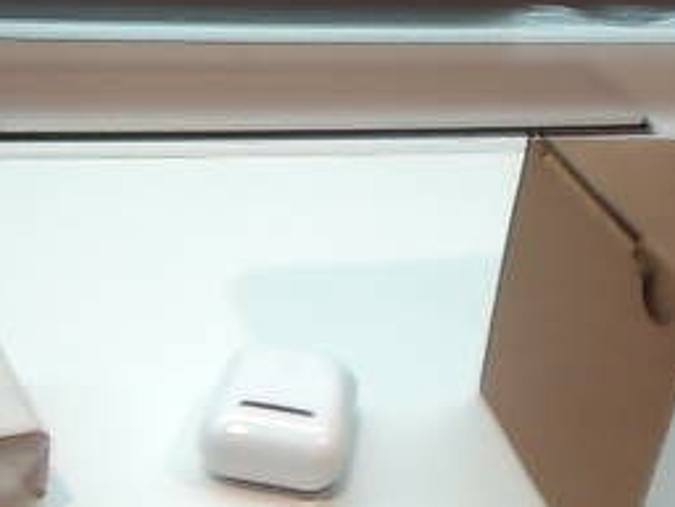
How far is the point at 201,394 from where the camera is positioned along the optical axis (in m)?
0.374

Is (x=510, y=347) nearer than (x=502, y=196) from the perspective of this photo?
Yes

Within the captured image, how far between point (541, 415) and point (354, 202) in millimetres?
192

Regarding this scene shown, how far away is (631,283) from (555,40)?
0.475 metres

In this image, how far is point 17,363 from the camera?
377 millimetres

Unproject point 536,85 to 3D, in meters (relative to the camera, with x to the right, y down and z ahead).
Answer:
(0.107, -0.090, 0.673)

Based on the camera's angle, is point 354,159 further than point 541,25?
No

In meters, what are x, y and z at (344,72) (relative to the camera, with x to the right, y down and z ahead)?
(0.003, -0.095, 0.654)

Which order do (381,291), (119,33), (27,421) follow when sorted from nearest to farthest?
1. (27,421)
2. (381,291)
3. (119,33)

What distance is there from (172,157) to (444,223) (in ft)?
0.407

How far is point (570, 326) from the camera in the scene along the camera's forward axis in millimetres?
323

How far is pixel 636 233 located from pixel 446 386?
0.114 metres

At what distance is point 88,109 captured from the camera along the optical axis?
1.864ft

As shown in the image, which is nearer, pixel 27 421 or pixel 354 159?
pixel 27 421

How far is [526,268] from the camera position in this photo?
0.348 m

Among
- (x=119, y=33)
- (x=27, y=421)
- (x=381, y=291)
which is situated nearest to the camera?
(x=27, y=421)

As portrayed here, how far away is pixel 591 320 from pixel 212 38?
0.413 m

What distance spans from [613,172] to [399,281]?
0.141 meters

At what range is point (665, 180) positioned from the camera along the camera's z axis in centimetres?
32.8

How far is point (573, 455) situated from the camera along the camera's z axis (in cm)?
32.3

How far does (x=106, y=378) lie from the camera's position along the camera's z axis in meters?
0.375

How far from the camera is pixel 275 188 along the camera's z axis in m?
0.517

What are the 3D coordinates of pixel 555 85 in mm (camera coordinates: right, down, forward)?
(118, -90, 676)
